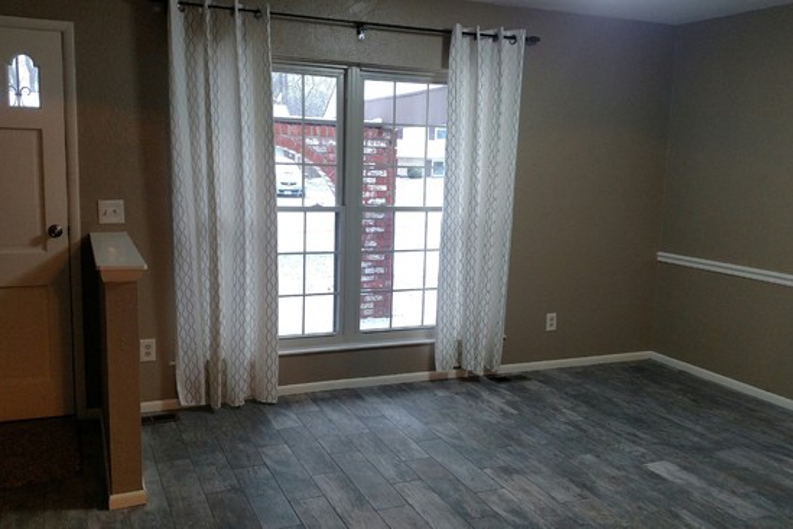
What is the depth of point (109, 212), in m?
3.594
